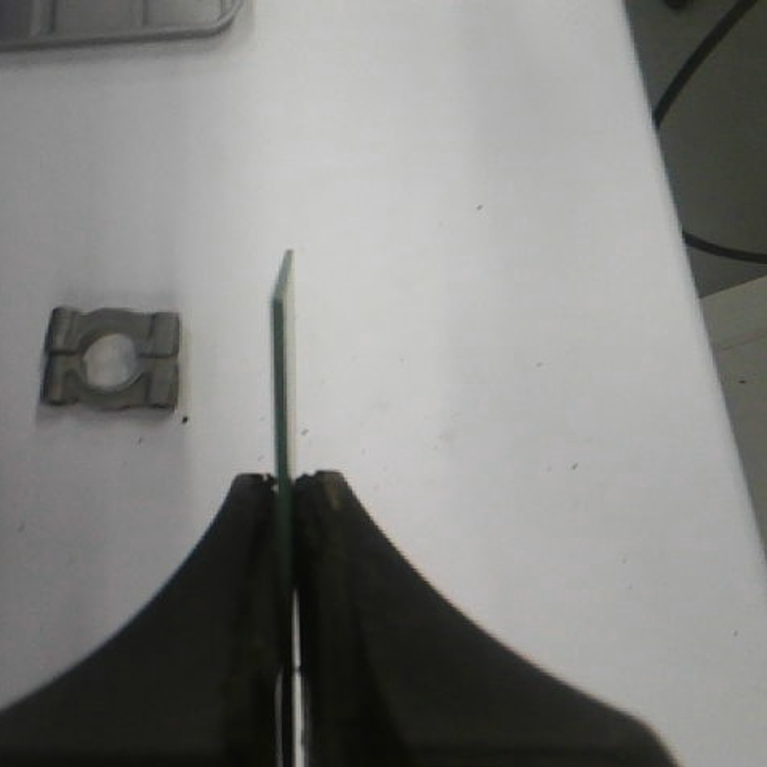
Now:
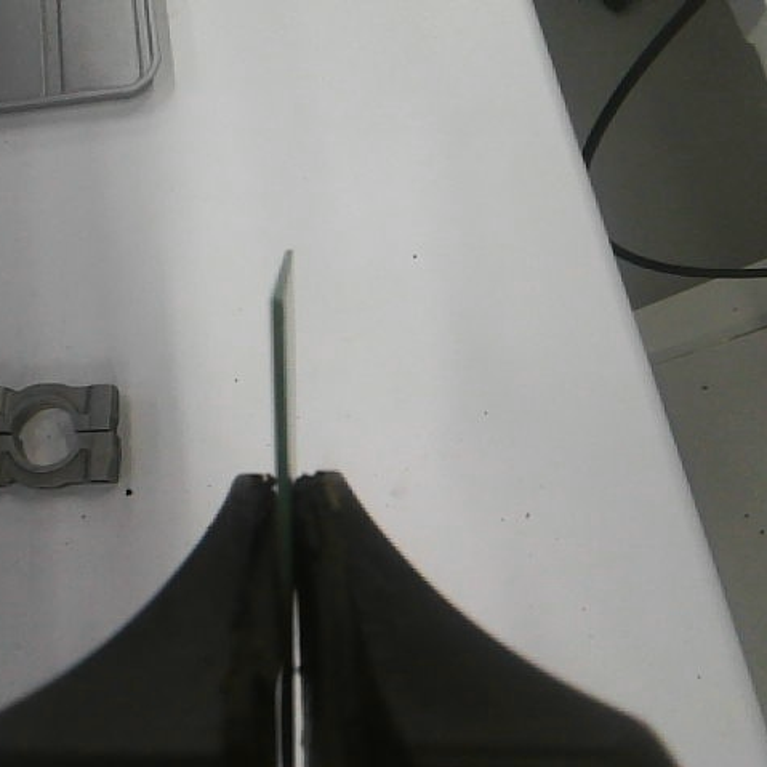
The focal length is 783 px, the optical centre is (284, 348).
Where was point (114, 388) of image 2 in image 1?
[177, 316]
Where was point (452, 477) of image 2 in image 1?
[503, 431]
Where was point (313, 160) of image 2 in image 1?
[387, 111]
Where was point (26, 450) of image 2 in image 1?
[90, 371]
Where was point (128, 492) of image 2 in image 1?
[185, 419]
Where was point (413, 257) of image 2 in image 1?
[481, 213]
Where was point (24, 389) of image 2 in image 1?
[91, 313]
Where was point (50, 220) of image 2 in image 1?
[125, 152]
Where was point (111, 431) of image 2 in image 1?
[172, 358]
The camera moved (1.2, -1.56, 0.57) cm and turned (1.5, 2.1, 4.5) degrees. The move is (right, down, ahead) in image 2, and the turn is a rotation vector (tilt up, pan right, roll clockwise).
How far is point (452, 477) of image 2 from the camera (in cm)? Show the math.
In image 1: (503, 431)
Lens distortion: small
Without the rotation = (503, 431) rotated by (-1.5, -2.1, -4.5) degrees = (480, 435)
Disparity in y = 435 - 477 = -42 px
Pixels from centre = 435 - 348 = 87 px
Depth = (focal length * move down - pixels from centre * move ahead) / disparity = (783 * (-1.56) - 87 * 0.57) / (-42) = (-1221.48 - 49.59) / (-42) = -1271.07 / (-42) = 30.3 cm
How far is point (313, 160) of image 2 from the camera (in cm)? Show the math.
In image 1: (387, 111)
Lens distortion: small
Without the rotation = (387, 111) rotated by (-1.5, -2.1, -4.5) degrees = (339, 128)
Disparity in y = 128 - 160 = -32 px
Pixels from centre = 128 - 348 = -220 px
Depth = (focal length * move down - pixels from centre * move ahead) / disparity = (783 * (-1.56) - (-220) * 0.57) / (-32) = (-1221.48 - (-125.4)) / (-32) = -1096.08 / (-32) = 34.3 cm
